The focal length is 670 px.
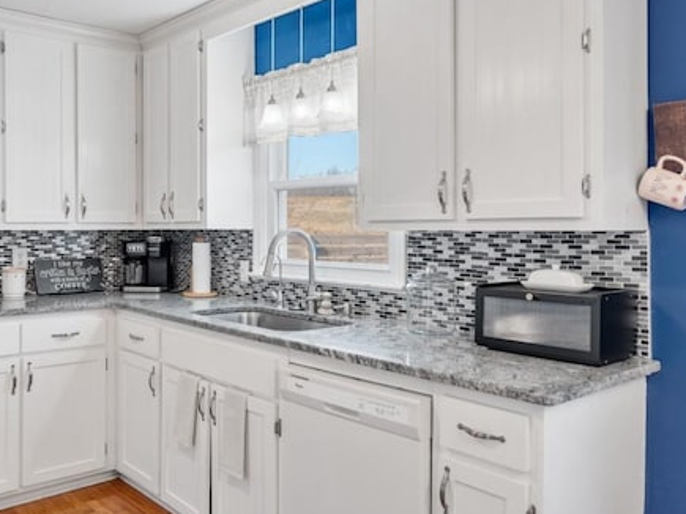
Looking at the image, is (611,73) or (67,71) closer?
(611,73)

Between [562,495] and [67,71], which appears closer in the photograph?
[562,495]

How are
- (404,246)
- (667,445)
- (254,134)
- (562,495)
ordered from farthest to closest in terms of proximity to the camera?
(254,134) > (404,246) > (667,445) > (562,495)

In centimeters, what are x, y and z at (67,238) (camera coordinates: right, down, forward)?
(-160, -10, 376)

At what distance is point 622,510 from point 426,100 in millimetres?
1357

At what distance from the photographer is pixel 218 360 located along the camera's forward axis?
8.63ft

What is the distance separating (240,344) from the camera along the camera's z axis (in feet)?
8.33

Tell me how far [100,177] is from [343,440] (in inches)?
87.9

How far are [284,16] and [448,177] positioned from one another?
1553 millimetres

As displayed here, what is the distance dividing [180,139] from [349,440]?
1.98 meters

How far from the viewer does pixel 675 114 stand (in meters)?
1.98

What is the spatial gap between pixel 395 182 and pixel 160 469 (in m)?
1.71

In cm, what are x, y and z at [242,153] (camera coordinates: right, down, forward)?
(-53, -54, 345)

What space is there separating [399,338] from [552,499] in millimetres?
809

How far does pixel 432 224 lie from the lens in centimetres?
227

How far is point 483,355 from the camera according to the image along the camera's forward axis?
6.85ft

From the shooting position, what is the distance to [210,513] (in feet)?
8.87

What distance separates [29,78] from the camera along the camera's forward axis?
10.9 feet

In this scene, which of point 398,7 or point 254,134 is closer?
point 398,7

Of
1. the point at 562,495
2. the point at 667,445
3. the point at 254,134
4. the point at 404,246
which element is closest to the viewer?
the point at 562,495

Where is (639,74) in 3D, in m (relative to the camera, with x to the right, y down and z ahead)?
(0.85, -0.52, 2.01)

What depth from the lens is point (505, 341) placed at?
2.11m

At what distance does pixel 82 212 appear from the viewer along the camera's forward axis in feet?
11.6
